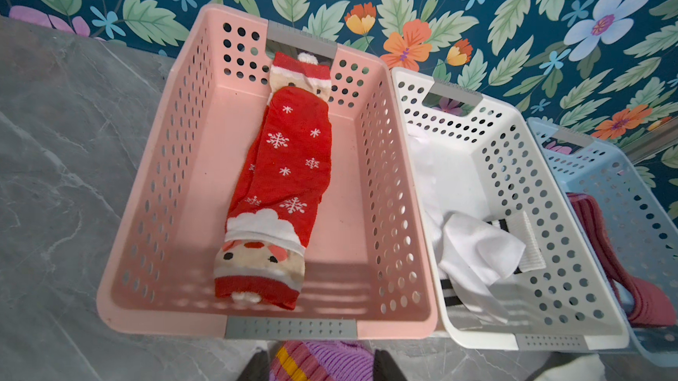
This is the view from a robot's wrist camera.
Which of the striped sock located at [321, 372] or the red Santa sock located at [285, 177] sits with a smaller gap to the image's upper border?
the red Santa sock
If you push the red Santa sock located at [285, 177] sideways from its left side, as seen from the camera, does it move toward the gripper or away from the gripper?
toward the gripper
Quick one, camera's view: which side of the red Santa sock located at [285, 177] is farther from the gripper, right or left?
left
